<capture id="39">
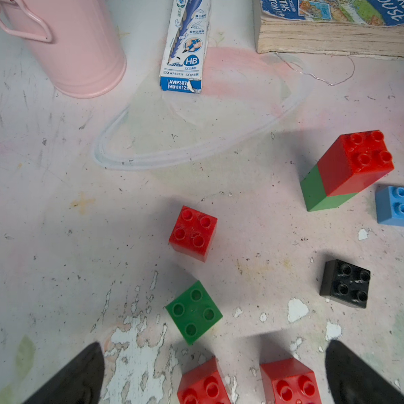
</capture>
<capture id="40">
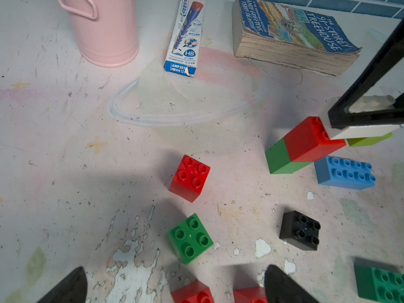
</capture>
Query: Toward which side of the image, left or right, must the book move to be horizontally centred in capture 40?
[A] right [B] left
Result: B
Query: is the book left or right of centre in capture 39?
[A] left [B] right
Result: B
